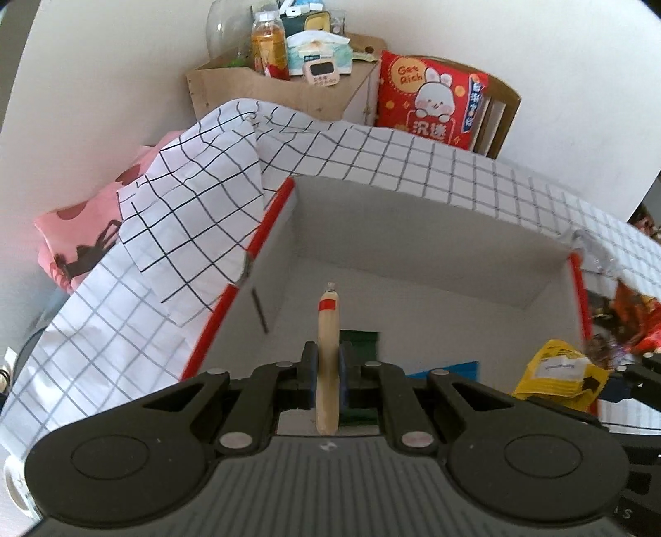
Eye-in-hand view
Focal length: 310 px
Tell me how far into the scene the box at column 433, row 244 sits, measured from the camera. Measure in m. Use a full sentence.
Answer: From the lens, the box at column 433, row 244 is about 0.281m away.
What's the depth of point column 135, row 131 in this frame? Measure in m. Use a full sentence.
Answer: The range from the camera to point column 135, row 131 is 0.457m.
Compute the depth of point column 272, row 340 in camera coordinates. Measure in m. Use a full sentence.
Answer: The camera sees point column 272, row 340 at a depth of 0.288m.
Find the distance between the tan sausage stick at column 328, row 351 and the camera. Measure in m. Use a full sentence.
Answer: The tan sausage stick at column 328, row 351 lies at roughly 0.124m from the camera.
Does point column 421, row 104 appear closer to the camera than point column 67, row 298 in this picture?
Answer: No
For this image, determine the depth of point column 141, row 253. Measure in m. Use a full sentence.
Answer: The camera sees point column 141, row 253 at a depth of 0.319m.
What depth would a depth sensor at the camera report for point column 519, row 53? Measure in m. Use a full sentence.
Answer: Measured from the camera, point column 519, row 53 is 0.682m away.
